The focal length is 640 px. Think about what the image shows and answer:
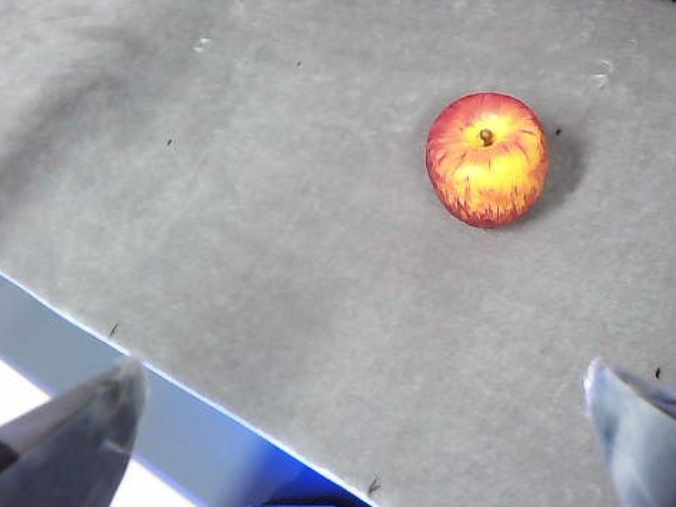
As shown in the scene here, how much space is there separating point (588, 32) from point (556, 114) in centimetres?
7.1

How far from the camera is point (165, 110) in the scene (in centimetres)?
54.4

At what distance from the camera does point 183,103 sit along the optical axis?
540mm

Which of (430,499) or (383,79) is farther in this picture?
(383,79)

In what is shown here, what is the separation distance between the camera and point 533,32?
1.487 ft

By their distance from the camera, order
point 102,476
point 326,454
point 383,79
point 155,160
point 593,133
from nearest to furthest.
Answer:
point 102,476
point 326,454
point 593,133
point 383,79
point 155,160

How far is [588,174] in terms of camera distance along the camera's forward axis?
391 millimetres

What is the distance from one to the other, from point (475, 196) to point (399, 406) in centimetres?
12.7

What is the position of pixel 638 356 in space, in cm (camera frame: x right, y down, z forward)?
(15.9, 5.5, 33.6)

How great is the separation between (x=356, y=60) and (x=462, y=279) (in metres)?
0.21

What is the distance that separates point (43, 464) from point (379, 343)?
0.986 feet

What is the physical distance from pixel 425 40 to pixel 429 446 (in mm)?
297

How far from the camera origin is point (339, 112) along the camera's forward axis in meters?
0.48

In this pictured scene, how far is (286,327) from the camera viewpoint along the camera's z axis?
0.41 m

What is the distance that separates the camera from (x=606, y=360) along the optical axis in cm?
34.0

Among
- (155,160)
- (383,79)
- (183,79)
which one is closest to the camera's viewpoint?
(383,79)

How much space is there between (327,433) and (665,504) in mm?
285

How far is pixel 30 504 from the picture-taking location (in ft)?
0.31

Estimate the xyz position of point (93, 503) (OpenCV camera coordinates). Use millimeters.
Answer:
(-41, 42, 112)

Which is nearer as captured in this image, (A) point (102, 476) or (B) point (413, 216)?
(A) point (102, 476)

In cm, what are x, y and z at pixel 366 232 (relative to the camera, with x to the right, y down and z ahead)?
(1.9, -1.4, 42.5)

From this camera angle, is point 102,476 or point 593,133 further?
point 593,133

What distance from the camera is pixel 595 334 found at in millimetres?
348
